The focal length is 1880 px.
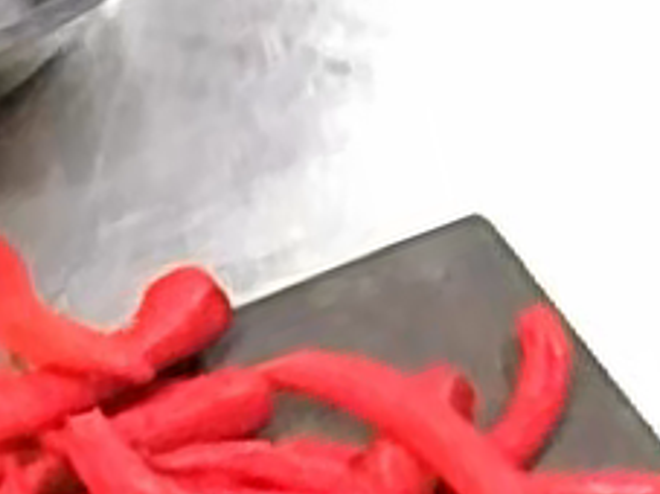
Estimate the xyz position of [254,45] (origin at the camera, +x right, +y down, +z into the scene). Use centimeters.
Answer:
(-2.6, -6.8, 64.2)

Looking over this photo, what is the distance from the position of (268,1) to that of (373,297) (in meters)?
0.144

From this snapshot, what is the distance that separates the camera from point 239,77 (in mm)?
634

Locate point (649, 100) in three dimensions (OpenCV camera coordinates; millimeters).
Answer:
(109, -50, 671)

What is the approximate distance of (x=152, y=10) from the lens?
0.645m

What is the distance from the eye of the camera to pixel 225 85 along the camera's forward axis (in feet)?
2.073

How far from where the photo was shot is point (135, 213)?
0.590 m

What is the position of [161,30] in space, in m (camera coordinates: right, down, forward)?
(-0.057, -0.073, 0.640)

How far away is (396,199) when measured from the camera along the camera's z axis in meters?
0.614

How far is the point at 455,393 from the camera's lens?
19.56 inches

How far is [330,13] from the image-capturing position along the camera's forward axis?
652 mm

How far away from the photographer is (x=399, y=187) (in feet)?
2.026

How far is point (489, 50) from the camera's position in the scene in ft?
2.182
